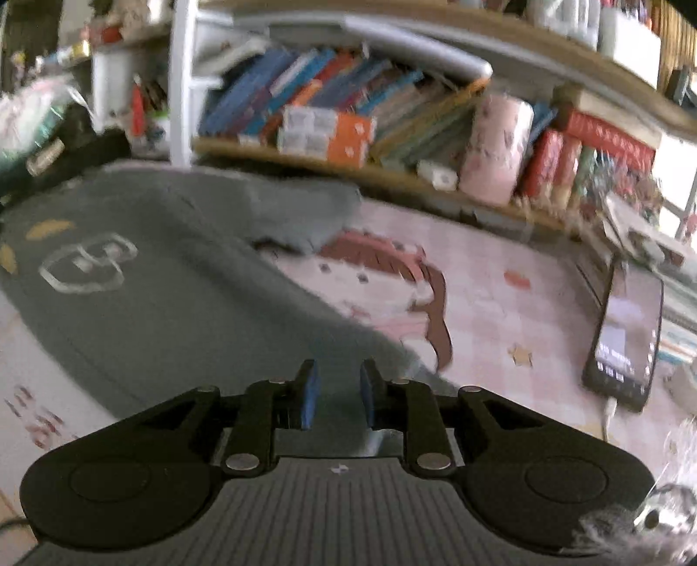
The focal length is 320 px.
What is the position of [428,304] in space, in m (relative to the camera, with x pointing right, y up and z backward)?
(0.082, -0.013, -0.280)

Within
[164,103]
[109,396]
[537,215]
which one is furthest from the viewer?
[164,103]

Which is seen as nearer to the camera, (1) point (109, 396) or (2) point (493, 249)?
(1) point (109, 396)

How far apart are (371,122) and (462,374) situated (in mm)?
395

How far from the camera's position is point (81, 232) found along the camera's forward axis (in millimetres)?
290

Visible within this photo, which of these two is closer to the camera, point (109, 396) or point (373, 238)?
point (109, 396)

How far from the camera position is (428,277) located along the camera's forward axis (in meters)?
0.317

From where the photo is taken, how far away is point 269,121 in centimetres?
54.1

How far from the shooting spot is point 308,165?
0.505 metres

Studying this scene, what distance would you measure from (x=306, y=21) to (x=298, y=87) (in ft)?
0.503

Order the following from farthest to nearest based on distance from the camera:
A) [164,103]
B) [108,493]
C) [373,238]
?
[164,103] → [373,238] → [108,493]

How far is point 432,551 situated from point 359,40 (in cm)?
53.6

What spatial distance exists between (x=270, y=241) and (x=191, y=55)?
44.2 cm

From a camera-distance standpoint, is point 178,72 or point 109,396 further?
point 178,72

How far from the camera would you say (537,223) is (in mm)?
424

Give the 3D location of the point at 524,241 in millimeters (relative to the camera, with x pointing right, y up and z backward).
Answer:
(297, 77, -451)

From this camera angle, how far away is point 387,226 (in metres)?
0.403

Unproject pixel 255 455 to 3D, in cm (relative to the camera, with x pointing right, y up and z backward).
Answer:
(-1.6, -3.3, -5.8)

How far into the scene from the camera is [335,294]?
0.906 ft

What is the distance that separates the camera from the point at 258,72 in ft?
1.648

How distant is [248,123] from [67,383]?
1.821ft

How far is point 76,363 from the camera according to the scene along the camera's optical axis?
0.549 ft

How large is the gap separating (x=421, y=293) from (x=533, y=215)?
293mm
